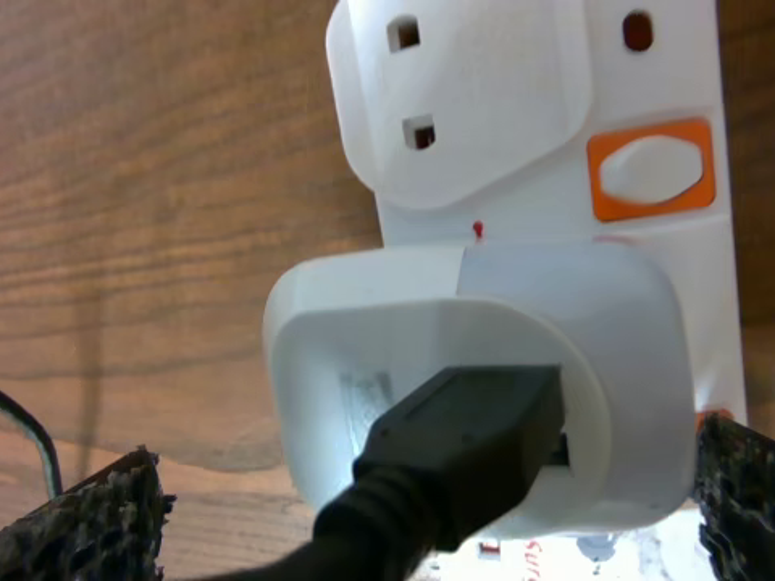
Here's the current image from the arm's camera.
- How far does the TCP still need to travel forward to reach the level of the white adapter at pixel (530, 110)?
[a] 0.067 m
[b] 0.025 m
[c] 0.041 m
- b
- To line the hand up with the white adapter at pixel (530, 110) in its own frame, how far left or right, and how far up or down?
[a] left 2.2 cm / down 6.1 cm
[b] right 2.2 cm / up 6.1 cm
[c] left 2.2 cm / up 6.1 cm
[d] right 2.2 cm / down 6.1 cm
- b
